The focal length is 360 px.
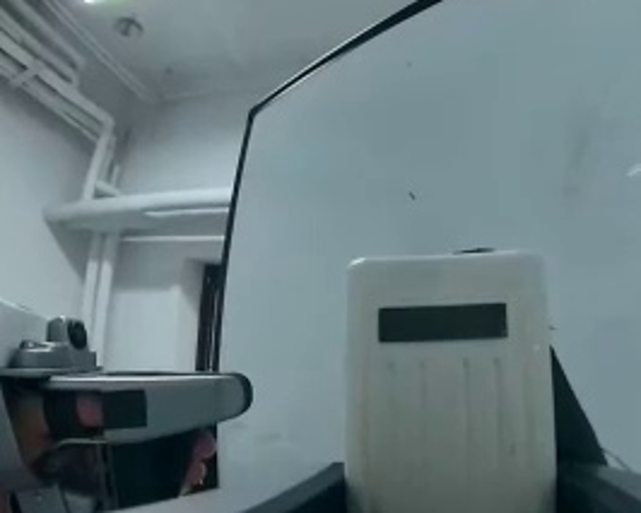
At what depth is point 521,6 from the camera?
0.28 meters

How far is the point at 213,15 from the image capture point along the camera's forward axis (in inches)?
91.59

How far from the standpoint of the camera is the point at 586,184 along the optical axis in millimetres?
209

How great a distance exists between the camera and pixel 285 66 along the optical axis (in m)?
2.66

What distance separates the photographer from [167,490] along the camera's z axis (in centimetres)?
18.5

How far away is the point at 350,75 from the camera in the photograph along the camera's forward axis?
47.6 centimetres

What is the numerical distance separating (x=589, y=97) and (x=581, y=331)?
0.18 metres

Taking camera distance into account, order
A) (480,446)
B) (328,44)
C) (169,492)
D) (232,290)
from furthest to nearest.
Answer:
(328,44) → (232,290) → (169,492) → (480,446)

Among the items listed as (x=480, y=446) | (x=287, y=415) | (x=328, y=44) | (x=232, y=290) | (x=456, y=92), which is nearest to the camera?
(x=480, y=446)

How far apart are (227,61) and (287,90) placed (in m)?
2.51

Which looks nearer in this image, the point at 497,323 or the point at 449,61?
the point at 497,323

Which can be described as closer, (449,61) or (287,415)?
(449,61)

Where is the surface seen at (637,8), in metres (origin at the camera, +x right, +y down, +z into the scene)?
(0.231, -0.214, 0.191)

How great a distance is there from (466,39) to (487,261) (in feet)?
1.14

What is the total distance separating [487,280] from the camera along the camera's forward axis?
0.271 feet

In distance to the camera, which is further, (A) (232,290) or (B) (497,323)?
(A) (232,290)

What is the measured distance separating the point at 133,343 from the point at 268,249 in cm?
272.8

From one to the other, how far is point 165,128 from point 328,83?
2.89 metres

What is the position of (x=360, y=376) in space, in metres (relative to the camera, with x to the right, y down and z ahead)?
(0.009, 0.030, 0.089)

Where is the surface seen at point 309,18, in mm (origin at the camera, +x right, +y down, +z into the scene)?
(-149, -1504, 2209)

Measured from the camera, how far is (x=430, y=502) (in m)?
0.07

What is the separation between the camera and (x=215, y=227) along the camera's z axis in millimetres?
2541
